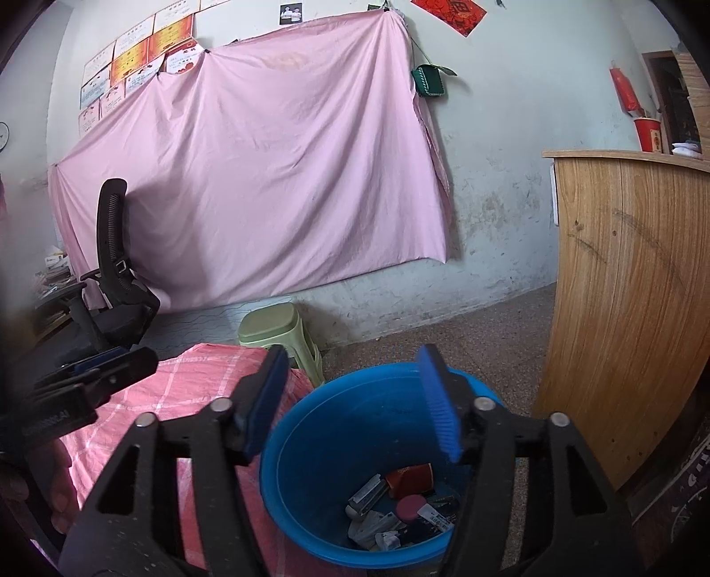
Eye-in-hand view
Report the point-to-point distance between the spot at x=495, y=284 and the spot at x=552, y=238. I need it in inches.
about 18.4 inches

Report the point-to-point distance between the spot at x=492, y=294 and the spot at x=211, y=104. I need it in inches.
about 62.4 inches

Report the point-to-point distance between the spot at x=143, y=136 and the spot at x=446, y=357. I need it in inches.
about 64.4 inches

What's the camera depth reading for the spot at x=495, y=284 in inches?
about 49.2 inches

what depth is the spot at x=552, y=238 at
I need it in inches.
about 47.1 inches

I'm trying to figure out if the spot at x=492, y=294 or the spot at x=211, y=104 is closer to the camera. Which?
the spot at x=211, y=104

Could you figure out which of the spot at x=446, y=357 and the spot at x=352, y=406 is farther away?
the spot at x=446, y=357

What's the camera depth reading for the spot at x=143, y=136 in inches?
about 32.5 inches

